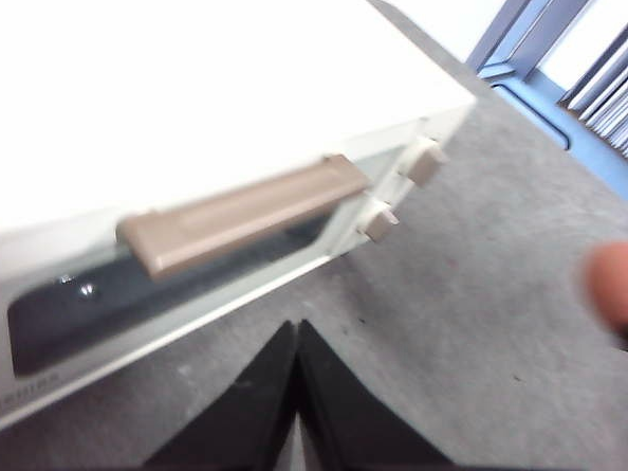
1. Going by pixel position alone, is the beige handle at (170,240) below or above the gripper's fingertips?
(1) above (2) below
1
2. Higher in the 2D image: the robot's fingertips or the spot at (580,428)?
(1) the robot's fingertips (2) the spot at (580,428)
1
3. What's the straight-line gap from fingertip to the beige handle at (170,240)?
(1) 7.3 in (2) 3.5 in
2
